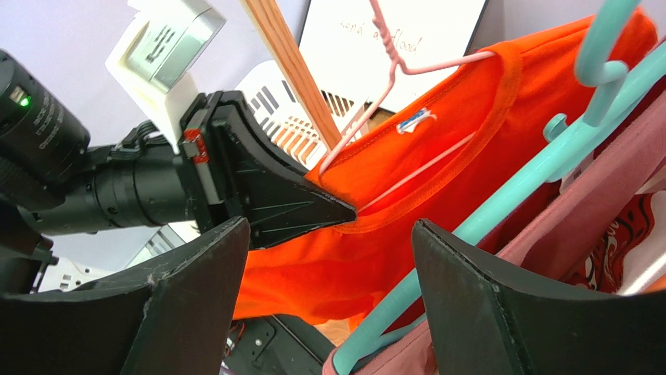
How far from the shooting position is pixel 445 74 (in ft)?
2.189

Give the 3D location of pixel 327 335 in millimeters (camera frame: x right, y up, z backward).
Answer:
(-3, -263, -591)

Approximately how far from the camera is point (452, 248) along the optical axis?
0.103 meters

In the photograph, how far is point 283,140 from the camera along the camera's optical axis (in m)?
0.819

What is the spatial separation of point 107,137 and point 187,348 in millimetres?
689

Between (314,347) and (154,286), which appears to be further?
(314,347)

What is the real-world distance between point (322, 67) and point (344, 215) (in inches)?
26.26

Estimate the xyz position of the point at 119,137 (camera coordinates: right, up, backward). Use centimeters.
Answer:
(-41.4, 9.7, -65.9)

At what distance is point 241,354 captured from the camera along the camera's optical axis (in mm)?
618

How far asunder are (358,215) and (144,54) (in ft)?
0.556

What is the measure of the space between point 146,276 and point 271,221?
155 mm

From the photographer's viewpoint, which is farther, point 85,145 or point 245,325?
point 245,325

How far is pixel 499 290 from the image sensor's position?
0.072m

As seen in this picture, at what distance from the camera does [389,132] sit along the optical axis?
0.235m

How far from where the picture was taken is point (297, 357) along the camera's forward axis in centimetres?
58.6

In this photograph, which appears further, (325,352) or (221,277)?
(325,352)

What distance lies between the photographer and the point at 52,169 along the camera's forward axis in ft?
0.601

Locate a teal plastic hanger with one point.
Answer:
[532,172]
